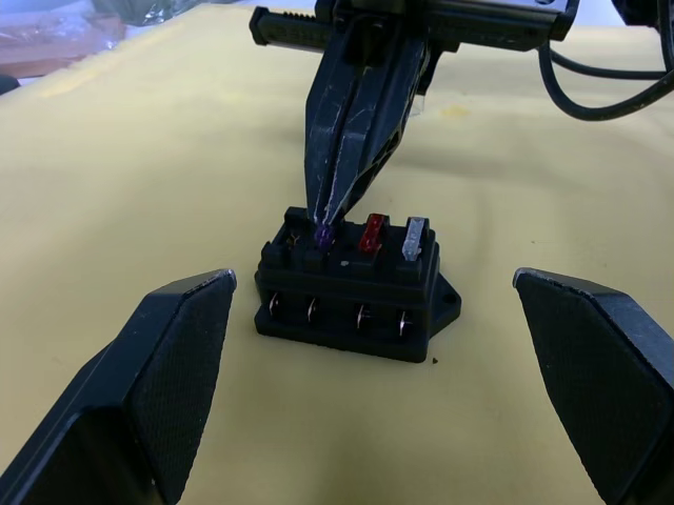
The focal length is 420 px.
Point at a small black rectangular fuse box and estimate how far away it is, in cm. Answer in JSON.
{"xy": [377, 304], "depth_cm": 13.9}
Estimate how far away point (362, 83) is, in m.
0.140
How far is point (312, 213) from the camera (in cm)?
14.2
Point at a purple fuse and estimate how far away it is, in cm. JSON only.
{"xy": [323, 236], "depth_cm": 14.3}
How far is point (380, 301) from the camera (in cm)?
13.7
